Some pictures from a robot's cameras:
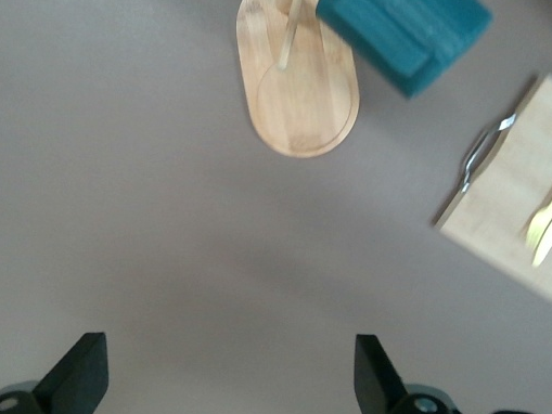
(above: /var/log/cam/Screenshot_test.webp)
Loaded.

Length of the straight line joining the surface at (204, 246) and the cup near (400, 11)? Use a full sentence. Taking depth into account, the surface at (204, 246) and the cup near (400, 11) are 38.0 centimeters apart.
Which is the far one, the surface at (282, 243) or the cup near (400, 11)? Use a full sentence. Of the surface at (282, 243) and the cup near (400, 11), the one with the larger depth is the surface at (282, 243).
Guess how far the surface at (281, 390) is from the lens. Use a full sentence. From where the picture was taken, the surface at (281, 390) is about 63.4 centimeters away.
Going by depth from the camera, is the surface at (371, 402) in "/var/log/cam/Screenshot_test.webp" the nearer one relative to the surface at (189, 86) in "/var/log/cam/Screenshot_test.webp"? yes
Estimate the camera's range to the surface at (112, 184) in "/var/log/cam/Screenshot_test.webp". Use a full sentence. Seen from the camera, the surface at (112, 184) in "/var/log/cam/Screenshot_test.webp" lies at a depth of 51.5 centimeters.
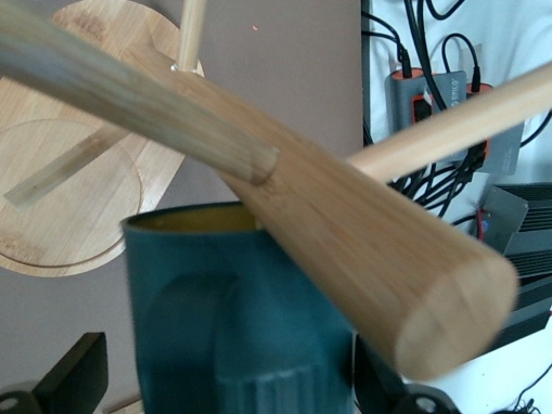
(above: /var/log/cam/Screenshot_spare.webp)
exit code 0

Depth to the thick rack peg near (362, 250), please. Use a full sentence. The depth of the thick rack peg near (362, 250) is 6.9 centimeters.
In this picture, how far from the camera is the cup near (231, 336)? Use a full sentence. The cup near (231, 336) lies at roughly 10.6 centimeters from the camera.
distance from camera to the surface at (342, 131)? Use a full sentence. From the viewpoint of this photo, the surface at (342, 131) is 40.4 centimeters away.
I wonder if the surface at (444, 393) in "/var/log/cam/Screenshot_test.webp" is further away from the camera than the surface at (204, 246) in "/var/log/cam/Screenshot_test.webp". yes
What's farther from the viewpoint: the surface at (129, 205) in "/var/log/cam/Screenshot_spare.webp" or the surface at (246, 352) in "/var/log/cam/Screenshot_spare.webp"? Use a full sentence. Seen from the camera, of the surface at (129, 205) in "/var/log/cam/Screenshot_spare.webp" and the surface at (246, 352) in "/var/log/cam/Screenshot_spare.webp" the further one is the surface at (129, 205) in "/var/log/cam/Screenshot_spare.webp".
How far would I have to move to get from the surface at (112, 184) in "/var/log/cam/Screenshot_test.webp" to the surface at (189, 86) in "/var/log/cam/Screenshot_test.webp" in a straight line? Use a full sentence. Going straight from the surface at (112, 184) in "/var/log/cam/Screenshot_test.webp" to the surface at (189, 86) in "/var/log/cam/Screenshot_test.webp" covers 15.5 centimeters.
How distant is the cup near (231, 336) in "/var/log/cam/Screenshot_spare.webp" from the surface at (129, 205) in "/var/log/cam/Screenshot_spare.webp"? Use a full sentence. The distance separating the surface at (129, 205) in "/var/log/cam/Screenshot_spare.webp" and the cup near (231, 336) in "/var/log/cam/Screenshot_spare.webp" is roughly 25.0 centimeters.
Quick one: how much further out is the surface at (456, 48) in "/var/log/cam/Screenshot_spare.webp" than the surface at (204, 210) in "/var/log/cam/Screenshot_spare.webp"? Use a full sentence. The range offset of the surface at (456, 48) in "/var/log/cam/Screenshot_spare.webp" beyond the surface at (204, 210) in "/var/log/cam/Screenshot_spare.webp" is 29.7 centimeters.
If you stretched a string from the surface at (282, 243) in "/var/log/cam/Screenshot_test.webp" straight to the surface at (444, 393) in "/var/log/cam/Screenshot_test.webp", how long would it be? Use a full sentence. Taking depth into account, the surface at (282, 243) in "/var/log/cam/Screenshot_test.webp" and the surface at (444, 393) in "/var/log/cam/Screenshot_test.webp" are 37.4 centimeters apart.
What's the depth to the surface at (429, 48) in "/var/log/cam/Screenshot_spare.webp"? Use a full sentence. The distance from the camera to the surface at (429, 48) in "/var/log/cam/Screenshot_spare.webp" comes out to 41.3 centimeters.
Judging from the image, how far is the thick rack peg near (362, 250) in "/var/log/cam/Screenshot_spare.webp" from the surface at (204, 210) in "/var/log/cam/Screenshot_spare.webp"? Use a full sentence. From the thick rack peg near (362, 250) in "/var/log/cam/Screenshot_spare.webp" to the surface at (204, 210) in "/var/log/cam/Screenshot_spare.webp" it is 7.2 centimeters.
